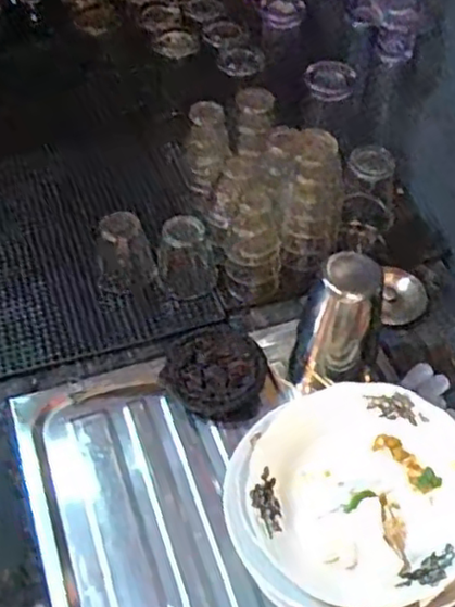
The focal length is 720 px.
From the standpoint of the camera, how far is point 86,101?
1075mm

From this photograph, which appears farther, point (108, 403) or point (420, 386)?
point (108, 403)

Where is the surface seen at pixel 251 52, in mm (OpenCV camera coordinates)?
(32, -327, 949)

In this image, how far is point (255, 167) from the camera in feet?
2.754

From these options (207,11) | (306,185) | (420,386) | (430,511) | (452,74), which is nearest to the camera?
(430,511)

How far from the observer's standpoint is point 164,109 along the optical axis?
1.070 meters

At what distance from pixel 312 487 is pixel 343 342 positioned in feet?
0.572

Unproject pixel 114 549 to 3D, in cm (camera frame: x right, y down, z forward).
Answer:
(-10.4, 22.8, 66.9)

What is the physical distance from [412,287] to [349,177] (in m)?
0.147

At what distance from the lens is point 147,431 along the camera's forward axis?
73.8cm

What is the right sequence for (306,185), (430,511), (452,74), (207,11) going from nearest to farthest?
(430,511) → (306,185) → (452,74) → (207,11)

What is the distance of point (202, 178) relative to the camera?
0.866 m

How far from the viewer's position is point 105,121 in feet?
3.592

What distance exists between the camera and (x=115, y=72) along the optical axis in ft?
3.390

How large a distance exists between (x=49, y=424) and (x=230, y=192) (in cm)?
32.3

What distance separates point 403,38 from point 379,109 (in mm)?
103

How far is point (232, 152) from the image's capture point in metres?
0.836

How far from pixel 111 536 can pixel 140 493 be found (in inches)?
2.01

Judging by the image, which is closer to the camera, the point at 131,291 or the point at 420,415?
the point at 420,415

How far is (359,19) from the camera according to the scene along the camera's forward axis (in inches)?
34.21

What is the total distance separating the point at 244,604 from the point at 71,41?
2.671ft

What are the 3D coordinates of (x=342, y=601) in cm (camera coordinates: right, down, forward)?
(8.6, 22.2, 53.5)

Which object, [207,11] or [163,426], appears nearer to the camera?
[163,426]
